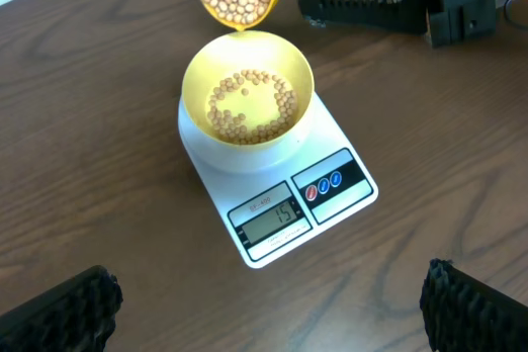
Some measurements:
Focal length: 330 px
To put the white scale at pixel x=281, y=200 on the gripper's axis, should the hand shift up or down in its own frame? Down.
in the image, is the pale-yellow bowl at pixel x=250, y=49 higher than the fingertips Yes.
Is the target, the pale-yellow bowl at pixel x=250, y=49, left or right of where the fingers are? Left.
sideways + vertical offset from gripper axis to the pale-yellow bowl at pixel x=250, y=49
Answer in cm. Left 2.1 centimetres, up 3.7 centimetres.
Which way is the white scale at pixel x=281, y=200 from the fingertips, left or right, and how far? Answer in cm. Right 1.0 centimetres.
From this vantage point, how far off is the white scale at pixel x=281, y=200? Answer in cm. About 32.7 centimetres.
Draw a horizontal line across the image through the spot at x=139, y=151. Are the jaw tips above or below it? Below.
